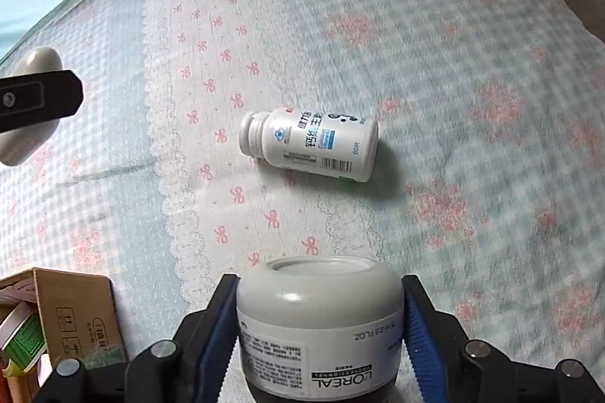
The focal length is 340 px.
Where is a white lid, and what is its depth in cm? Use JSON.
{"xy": [300, 292], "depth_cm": 8.7}
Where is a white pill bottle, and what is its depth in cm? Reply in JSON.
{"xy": [331, 145], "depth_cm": 24.0}
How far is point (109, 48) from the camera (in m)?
0.374
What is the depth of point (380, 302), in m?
0.088
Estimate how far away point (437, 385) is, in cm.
6.8
